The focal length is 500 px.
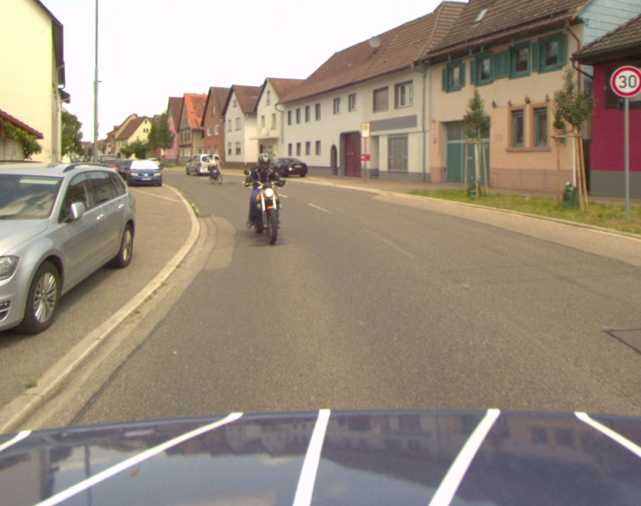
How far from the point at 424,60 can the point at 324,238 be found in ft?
52.2

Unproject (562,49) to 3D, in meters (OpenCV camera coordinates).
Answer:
(8.40, -6.98, 16.20)

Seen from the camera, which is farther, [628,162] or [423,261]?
[628,162]

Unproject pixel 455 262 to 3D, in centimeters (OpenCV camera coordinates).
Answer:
(206, 11, 771)

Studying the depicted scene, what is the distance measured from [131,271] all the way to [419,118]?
1980cm

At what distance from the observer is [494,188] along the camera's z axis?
65.7ft

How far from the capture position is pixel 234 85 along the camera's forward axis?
5481 centimetres

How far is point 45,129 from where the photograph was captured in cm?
1966

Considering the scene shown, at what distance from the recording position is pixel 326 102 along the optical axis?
3486cm

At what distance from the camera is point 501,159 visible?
19.5 meters

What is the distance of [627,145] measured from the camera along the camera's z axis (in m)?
14.4

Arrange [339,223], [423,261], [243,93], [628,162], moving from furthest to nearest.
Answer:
1. [243,93]
2. [628,162]
3. [339,223]
4. [423,261]

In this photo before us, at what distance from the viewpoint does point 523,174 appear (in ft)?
60.8

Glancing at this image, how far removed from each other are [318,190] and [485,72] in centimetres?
900

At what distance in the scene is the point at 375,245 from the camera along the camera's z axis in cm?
933

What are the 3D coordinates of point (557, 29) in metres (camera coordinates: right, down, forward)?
(8.33, -7.75, 16.24)

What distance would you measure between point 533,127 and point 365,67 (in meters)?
15.8

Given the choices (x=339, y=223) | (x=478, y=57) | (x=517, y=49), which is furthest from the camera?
(x=478, y=57)

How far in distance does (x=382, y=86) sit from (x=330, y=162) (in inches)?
342

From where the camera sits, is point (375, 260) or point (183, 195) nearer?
point (375, 260)

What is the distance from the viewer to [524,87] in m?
18.0

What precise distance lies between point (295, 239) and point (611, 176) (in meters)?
10.8

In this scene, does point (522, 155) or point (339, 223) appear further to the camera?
point (522, 155)
